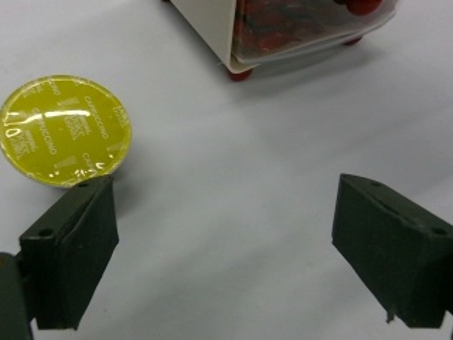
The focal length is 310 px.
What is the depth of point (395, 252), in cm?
7.1
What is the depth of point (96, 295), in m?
0.122
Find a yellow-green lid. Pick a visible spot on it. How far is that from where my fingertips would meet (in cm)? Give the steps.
Where the fingertips would meet: pixel (227, 190), depth ≈ 11.4 cm
Yellow-green lid: pixel (62, 121), depth ≈ 12.8 cm
Forward = object depth - fingertip depth = 12.8 - 11.4 = 1.4 cm
Right of the fingertips ≈ -6.7 cm
Down from the fingertips ≈ -2.8 cm
Total distance = sqrt(forward^2 + right^2 + down^2) = sqrt(1.4^2 + (-6.7)^2 + (-2.8)^2) = 7.4 cm
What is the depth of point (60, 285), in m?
0.064
